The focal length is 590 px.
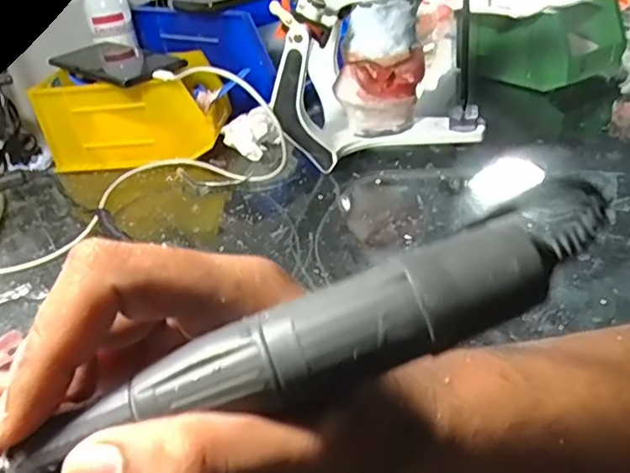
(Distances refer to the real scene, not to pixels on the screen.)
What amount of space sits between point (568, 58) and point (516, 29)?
0.233 ft

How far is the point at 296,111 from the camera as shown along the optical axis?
19.53 inches

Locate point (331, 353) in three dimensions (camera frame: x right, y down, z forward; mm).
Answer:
(4, 29, 145)

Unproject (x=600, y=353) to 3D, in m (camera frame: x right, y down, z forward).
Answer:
(0.109, 0.045, 0.224)

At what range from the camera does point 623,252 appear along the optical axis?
1.284 feet

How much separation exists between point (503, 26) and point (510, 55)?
3.6 centimetres

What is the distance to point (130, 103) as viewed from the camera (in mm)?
559

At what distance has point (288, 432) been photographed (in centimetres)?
14.7

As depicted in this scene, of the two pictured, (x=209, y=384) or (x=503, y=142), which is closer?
(x=209, y=384)

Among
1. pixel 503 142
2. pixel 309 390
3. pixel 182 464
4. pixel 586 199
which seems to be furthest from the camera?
pixel 503 142

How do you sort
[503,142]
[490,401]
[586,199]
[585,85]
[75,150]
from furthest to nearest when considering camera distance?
1. [503,142]
2. [585,85]
3. [75,150]
4. [586,199]
5. [490,401]

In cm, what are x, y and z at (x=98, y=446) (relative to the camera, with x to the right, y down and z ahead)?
(-5.1, 5.0, 13.9)

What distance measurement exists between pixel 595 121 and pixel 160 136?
0.44 m

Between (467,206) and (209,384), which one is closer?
(209,384)

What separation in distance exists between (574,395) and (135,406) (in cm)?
15.0

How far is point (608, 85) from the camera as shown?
0.67 m

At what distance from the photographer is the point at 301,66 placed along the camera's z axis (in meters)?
0.47

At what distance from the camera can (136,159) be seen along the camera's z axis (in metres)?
0.59

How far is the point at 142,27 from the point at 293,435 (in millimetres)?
671

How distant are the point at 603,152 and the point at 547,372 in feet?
1.21

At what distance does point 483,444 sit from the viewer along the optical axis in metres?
0.20

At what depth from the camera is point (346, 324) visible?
14.6cm

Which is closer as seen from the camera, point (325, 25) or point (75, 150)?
point (325, 25)
